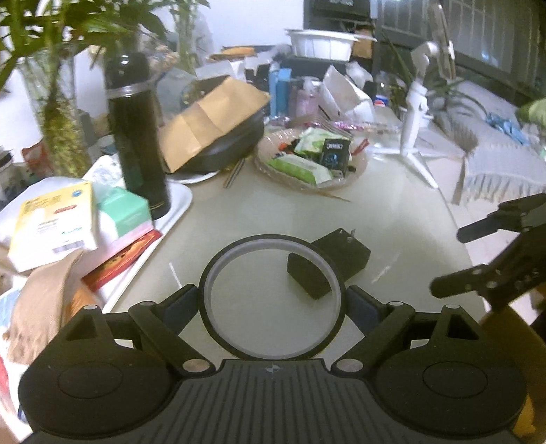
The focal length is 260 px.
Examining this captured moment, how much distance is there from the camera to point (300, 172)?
423 mm

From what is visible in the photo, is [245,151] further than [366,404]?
Yes

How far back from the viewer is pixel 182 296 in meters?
0.118

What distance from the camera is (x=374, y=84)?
907 millimetres

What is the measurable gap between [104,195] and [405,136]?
59.3 centimetres

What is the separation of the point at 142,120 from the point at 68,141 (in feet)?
0.483

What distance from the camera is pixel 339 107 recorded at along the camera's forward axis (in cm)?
64.9

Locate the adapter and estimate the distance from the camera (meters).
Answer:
(344,255), 0.281 meters

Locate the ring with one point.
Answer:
[273,298]

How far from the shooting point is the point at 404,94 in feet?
4.400

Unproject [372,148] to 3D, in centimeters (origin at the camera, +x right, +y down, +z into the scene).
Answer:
(23.4, -17.5, 56.5)

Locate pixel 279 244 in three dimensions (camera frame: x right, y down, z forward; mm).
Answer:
(4, 14, 164)

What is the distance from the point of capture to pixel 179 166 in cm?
37.9

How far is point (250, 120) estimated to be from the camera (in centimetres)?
47.8

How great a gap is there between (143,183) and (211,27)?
4.344 ft

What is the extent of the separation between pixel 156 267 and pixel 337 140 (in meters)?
0.378

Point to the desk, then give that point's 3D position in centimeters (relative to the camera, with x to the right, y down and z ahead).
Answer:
(274, 213), at (0.3, -1.3, 38.9)

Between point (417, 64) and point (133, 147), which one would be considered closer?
point (133, 147)

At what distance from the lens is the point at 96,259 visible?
10.11 inches

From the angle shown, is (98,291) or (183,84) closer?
(98,291)
